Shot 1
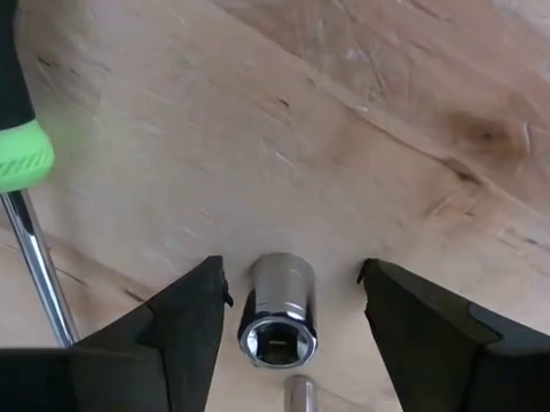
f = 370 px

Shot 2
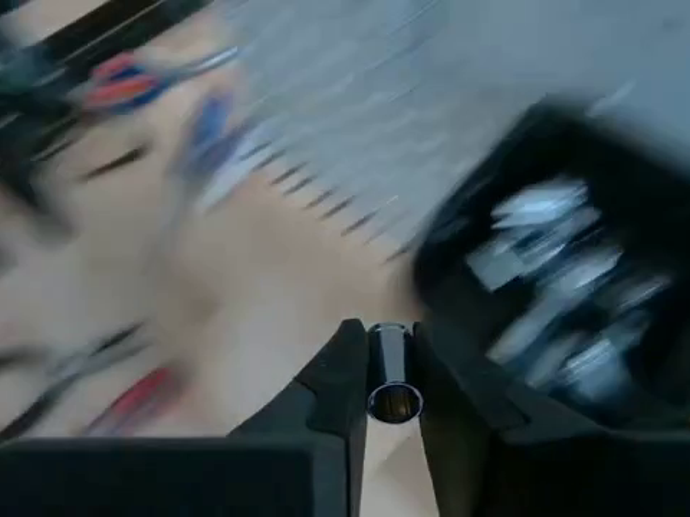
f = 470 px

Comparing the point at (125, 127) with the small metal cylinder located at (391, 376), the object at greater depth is the point at (125, 127).
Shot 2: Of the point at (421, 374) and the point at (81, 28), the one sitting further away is the point at (81, 28).
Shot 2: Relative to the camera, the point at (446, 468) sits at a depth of 7.8 cm.
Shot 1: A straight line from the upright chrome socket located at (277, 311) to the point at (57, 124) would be 7.5 cm long.
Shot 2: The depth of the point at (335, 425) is 6.1 cm.
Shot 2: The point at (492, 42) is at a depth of 20.0 cm.
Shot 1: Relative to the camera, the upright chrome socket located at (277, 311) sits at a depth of 9.4 cm.
